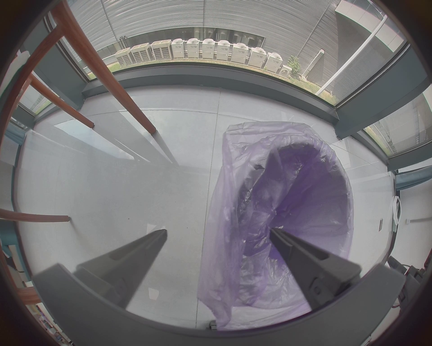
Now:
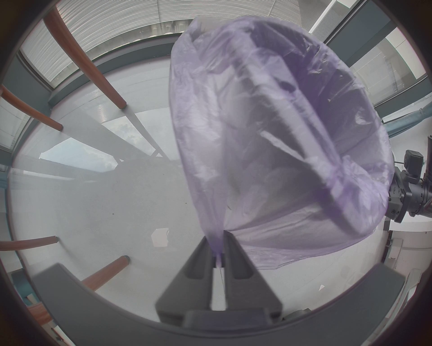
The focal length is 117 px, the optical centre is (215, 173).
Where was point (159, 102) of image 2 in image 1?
[183, 138]
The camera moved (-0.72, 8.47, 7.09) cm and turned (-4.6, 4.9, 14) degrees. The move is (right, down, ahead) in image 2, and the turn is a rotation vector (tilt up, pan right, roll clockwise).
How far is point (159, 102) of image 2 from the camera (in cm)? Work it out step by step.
Match in image 1: (183, 138)
Lens distortion: too large to triangulate
Estimated depth ≈ 27.1 cm
